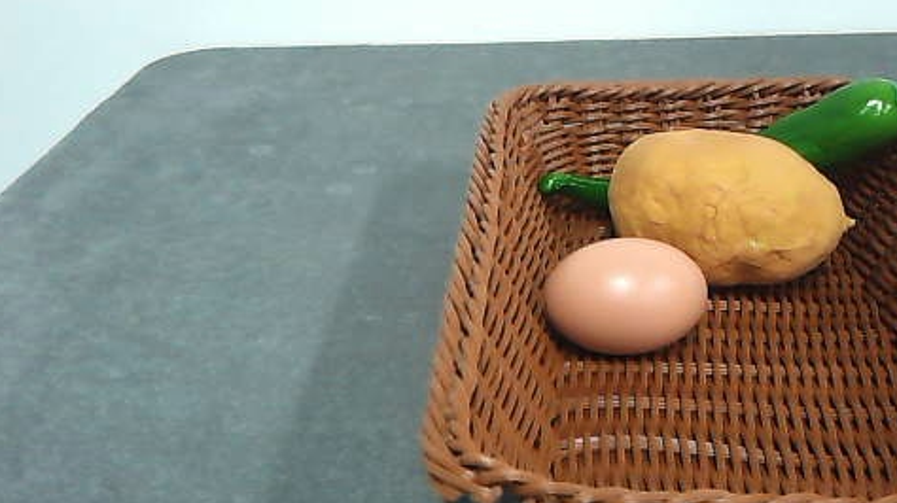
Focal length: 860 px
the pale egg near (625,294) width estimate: 5.9 cm
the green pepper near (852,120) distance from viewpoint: 36.8 cm
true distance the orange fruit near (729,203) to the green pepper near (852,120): 8.7 cm
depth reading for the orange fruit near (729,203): 32.5 cm
